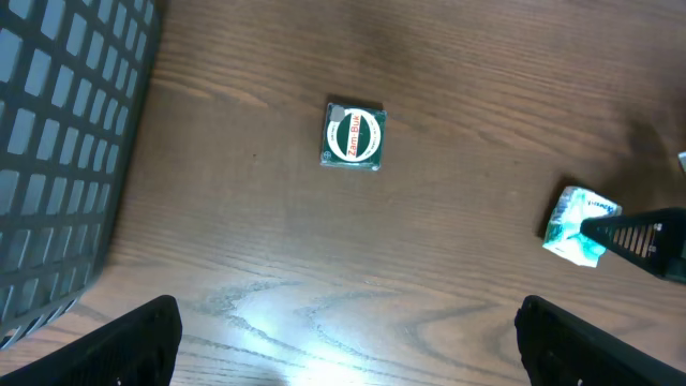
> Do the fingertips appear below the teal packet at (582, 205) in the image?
Yes.
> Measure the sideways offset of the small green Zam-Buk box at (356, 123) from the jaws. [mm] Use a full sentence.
The horizontal offset in the image from the tool tip to the small green Zam-Buk box at (356, 123) is 11 mm to the right.
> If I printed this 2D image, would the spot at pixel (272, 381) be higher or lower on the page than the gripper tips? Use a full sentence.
In the 2D image, the spot at pixel (272, 381) appears lower than the gripper tips.
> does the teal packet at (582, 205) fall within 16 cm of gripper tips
No
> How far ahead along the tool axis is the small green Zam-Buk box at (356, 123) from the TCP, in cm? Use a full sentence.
Along the gripper's pointing direction, the small green Zam-Buk box at (356, 123) lies ahead of the fingertips by 28.7 cm.
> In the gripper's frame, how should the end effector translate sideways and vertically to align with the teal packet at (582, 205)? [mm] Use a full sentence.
The sideways and vertical offset from the gripper's axis to the teal packet at (582, 205) is 255 mm to the right and 102 mm down.
